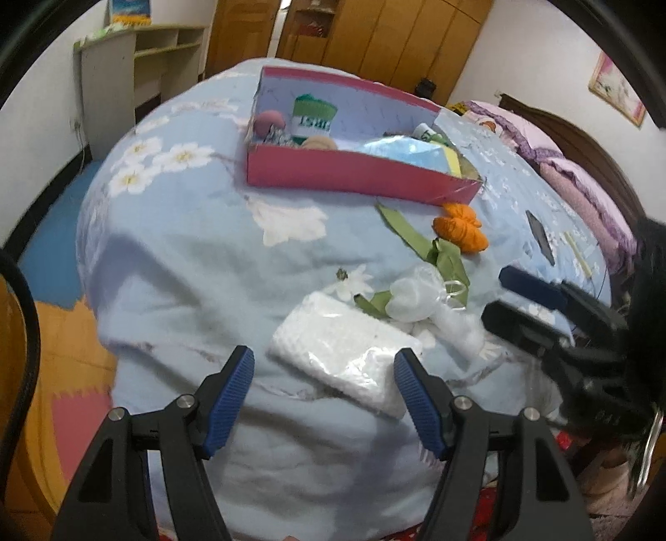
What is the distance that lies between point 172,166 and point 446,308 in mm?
274

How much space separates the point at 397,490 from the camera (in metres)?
0.098

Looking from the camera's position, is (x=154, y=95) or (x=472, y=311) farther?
(x=154, y=95)

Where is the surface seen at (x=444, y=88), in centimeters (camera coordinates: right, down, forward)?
(152.3, -244.1, 220.0)

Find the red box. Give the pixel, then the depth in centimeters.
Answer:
[358, 173], 22.6 centimeters

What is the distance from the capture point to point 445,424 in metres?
0.064

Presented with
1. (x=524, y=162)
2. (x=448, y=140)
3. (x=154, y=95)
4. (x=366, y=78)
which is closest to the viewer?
(x=448, y=140)

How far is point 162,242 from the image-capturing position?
153 mm

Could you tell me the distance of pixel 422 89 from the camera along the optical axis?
2.169 m

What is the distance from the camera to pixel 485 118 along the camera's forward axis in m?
1.155

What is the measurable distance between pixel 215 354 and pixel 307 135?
260 mm

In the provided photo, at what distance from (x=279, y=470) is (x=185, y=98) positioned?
1.801ft

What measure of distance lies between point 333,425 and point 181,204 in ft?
0.646

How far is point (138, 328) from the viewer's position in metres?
0.124

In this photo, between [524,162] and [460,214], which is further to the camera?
[524,162]

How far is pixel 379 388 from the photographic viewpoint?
0.114 metres

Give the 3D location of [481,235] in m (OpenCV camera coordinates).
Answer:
(0.161, -0.049, 0.218)

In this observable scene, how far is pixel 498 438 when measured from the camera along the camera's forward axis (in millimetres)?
56
